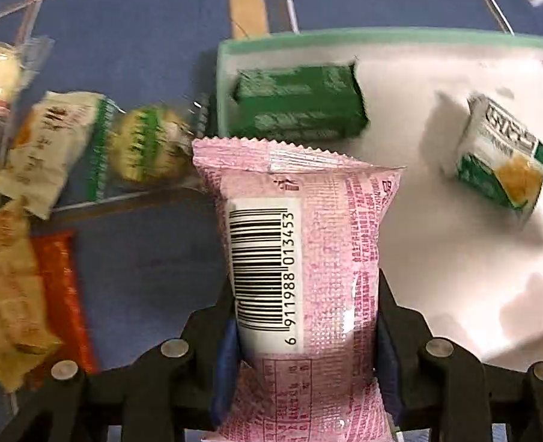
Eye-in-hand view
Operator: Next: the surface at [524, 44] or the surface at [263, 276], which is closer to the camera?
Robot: The surface at [263, 276], by the look of it.
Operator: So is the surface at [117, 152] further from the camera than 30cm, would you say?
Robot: No.
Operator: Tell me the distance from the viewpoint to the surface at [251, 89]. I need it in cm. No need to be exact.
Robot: 20cm.
